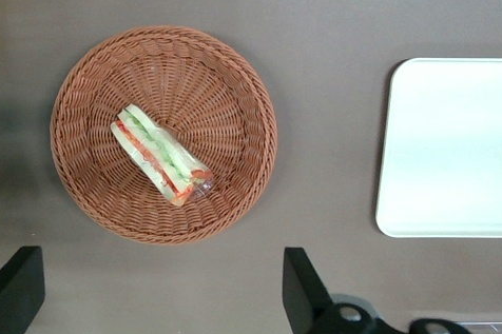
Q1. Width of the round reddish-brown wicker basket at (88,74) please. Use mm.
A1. 290 mm.

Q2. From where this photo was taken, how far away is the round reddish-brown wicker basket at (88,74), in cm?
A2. 52.0 cm.

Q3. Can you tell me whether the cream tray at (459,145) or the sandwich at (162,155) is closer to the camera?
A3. The sandwich.

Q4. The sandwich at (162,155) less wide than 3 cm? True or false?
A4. False.

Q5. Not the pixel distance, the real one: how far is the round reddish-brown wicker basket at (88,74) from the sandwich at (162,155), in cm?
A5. 14.3 cm.

